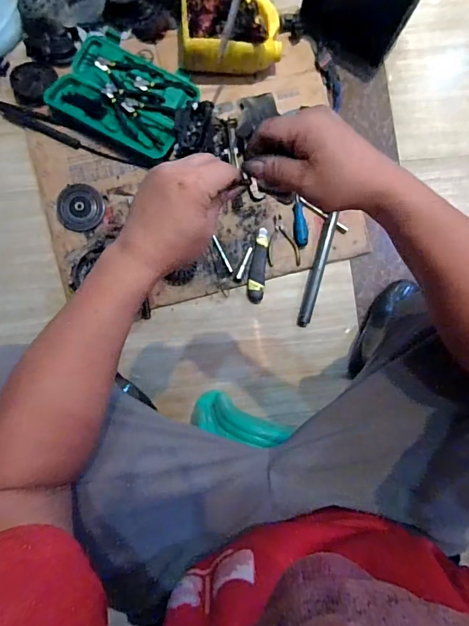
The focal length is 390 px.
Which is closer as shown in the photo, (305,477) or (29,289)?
(305,477)

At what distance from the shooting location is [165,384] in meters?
0.850

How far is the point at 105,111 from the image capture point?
34.29 inches

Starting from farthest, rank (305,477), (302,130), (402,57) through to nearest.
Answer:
(402,57)
(305,477)
(302,130)

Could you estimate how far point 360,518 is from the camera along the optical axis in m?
0.413

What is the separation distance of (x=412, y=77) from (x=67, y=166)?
0.860 metres

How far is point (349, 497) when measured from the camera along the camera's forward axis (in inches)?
18.02

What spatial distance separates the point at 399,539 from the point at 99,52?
107.1 cm

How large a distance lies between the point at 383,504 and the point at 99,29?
43.43 inches

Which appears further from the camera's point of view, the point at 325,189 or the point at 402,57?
the point at 402,57

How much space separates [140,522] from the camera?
42.2 centimetres

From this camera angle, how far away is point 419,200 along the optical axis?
0.319 m

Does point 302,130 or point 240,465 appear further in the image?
point 240,465

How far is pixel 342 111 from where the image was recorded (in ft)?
3.030

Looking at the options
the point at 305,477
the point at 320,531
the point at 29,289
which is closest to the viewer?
the point at 320,531

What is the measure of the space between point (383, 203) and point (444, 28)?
911 millimetres

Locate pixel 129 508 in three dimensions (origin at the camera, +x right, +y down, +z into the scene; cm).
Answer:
(-11.2, 20.9, 41.6)

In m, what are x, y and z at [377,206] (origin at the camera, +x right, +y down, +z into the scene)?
(0.120, -0.089, 0.325)

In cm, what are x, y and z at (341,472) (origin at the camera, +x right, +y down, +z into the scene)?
(12.8, 19.2, 46.7)

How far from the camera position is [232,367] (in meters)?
0.864

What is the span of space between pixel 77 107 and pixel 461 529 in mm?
1023

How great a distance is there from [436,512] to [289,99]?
34.93 inches

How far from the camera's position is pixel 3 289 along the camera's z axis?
0.862m
